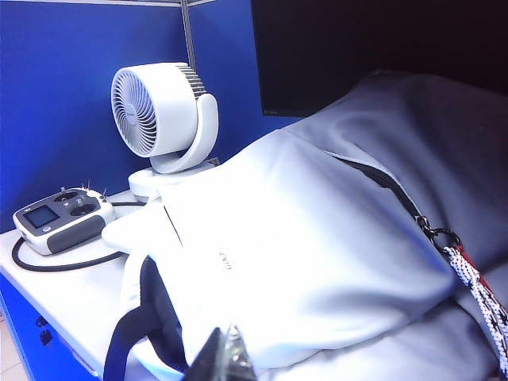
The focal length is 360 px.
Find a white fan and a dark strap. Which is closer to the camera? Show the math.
White fan: at (164, 111), depth ~ 73.7 cm
Dark strap: at (140, 321), depth ~ 37.9 cm
Depths: 37.9 < 73.7
Closer: dark strap
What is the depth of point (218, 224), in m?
0.352
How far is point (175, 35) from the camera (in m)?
0.968
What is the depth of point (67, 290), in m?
0.535
